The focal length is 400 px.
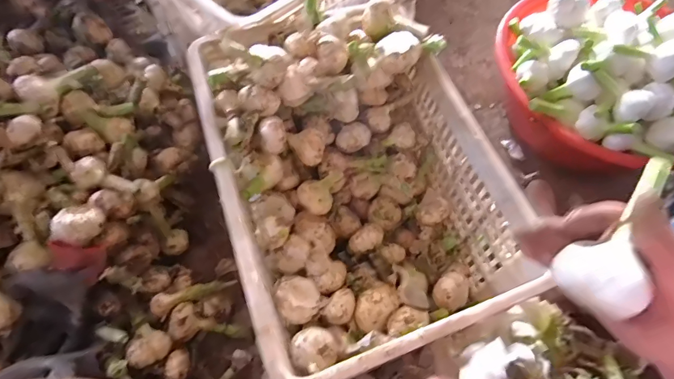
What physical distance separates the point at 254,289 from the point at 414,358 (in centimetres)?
27.1

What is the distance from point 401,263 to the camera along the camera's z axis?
0.643m

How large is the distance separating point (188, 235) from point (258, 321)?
37.8 cm

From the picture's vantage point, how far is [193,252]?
74.7cm

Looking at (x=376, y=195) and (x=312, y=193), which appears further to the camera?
(x=376, y=195)

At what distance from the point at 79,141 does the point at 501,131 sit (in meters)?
0.806

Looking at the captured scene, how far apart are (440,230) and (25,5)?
966mm

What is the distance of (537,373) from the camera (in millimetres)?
493

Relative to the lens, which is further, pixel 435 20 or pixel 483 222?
pixel 435 20

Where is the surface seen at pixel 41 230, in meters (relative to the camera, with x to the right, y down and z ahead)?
(-0.415, 0.058, 0.595)

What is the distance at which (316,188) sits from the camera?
58.8 cm

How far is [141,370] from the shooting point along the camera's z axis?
0.599 metres

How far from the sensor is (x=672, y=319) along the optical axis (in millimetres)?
243

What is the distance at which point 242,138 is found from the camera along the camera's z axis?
1.750 ft

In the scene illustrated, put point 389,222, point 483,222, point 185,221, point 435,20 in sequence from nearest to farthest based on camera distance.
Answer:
point 483,222 → point 389,222 → point 185,221 → point 435,20

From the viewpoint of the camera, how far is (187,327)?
0.624 meters

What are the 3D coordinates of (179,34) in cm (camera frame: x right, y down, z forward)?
(-30.9, -30.6, 81.9)

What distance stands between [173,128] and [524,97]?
2.178 feet

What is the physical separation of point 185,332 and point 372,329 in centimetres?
29.5

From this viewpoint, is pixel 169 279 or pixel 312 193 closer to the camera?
pixel 312 193

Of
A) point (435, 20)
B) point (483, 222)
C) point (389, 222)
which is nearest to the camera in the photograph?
point (483, 222)

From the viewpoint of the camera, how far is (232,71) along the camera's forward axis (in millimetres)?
563

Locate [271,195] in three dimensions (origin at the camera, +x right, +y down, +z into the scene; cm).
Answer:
(-9.3, 0.9, 58.6)
